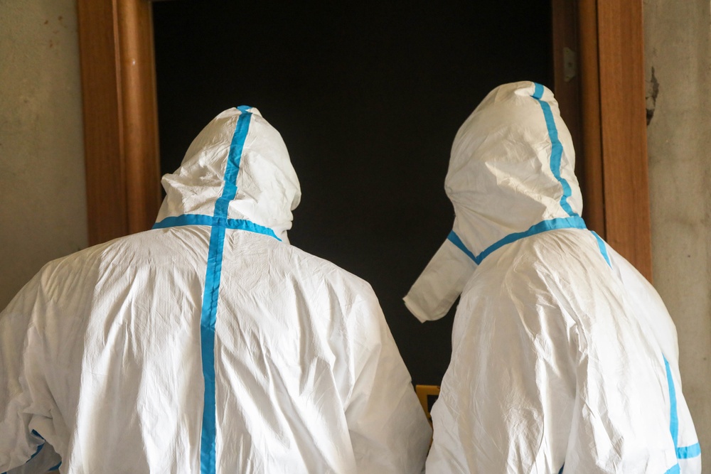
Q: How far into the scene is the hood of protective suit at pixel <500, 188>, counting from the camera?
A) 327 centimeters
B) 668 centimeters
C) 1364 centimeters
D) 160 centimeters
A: D) 160 centimeters
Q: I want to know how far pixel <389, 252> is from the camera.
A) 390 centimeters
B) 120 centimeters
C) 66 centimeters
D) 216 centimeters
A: D) 216 centimeters
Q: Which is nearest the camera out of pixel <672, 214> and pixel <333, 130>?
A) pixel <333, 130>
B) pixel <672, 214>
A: B) pixel <672, 214>
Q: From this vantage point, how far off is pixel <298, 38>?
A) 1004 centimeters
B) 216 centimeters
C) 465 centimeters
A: B) 216 centimeters
